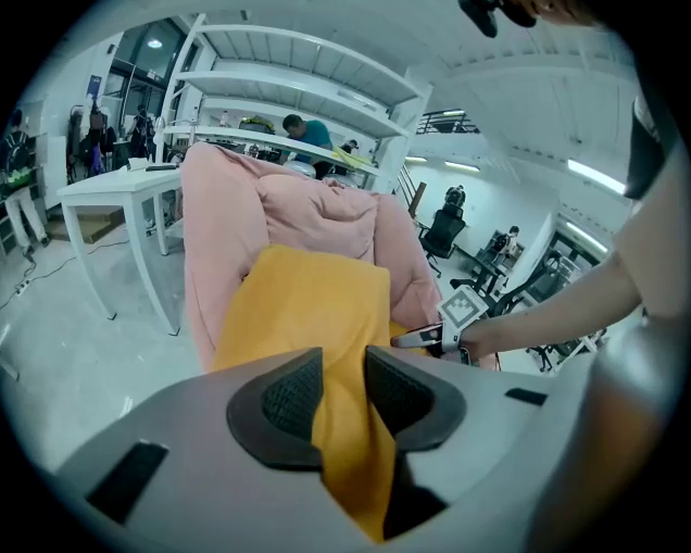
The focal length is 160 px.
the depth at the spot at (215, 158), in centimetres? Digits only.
16.2
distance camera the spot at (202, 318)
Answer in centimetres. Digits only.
12.8
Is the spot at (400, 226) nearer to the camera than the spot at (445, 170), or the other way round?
spot at (400, 226)
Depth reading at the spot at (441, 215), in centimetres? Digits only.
236.6
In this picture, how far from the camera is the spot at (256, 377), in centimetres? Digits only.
6.6
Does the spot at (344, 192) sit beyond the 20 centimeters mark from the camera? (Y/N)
Y
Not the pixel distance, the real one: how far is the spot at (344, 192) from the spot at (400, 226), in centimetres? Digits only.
23.8
